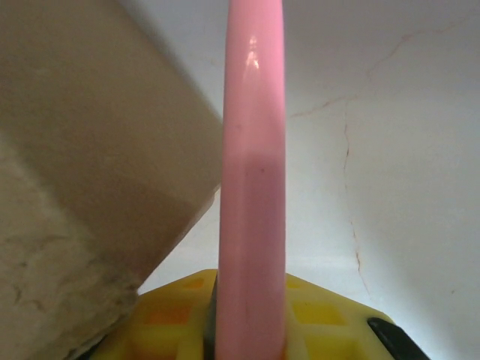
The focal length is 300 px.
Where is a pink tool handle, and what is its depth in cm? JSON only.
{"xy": [250, 300], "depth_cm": 5.6}
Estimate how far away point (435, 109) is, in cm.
18.2
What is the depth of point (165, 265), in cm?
22.2
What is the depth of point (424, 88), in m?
0.181
